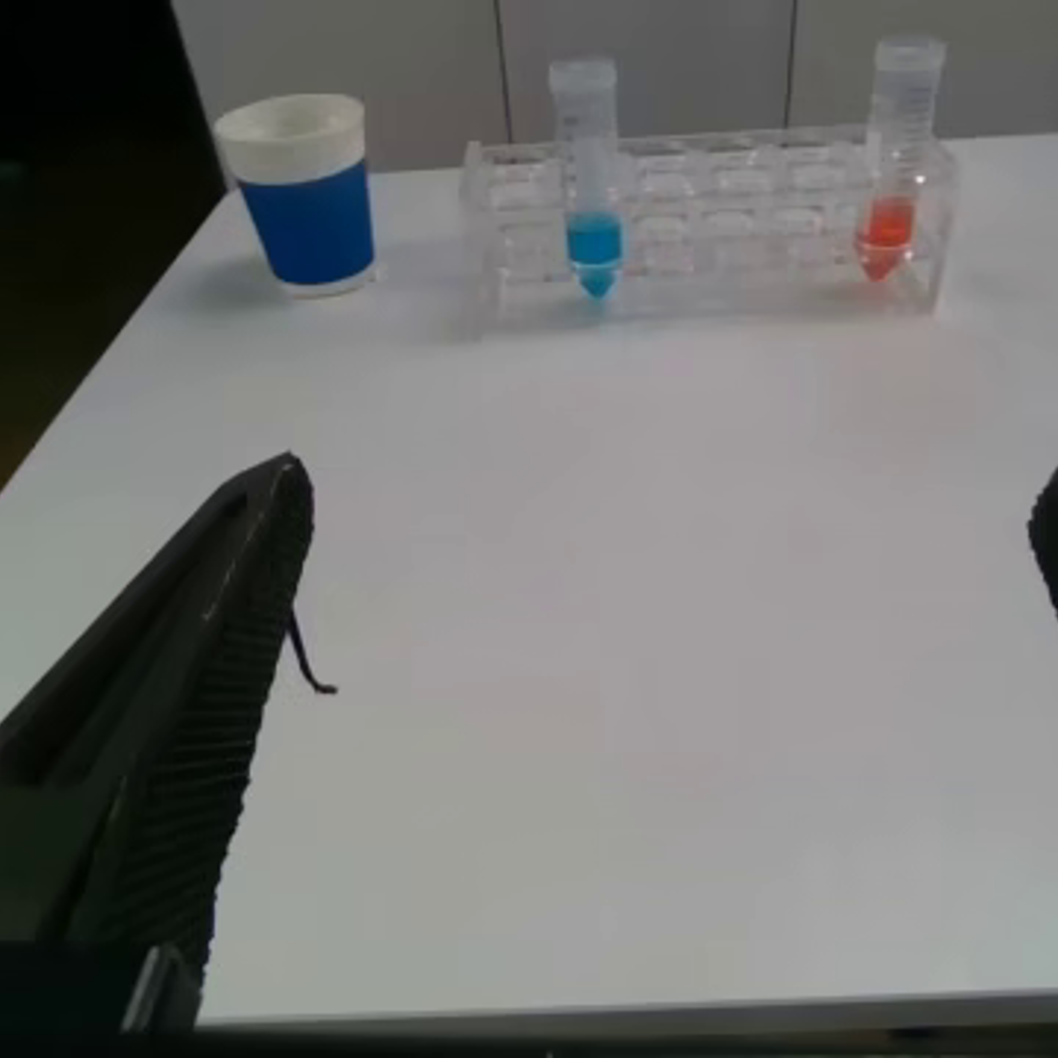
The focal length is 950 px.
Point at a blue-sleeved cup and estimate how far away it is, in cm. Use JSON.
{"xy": [310, 133], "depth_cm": 47.1}
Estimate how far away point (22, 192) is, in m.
2.809
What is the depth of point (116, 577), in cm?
36.7
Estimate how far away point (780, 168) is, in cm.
47.3
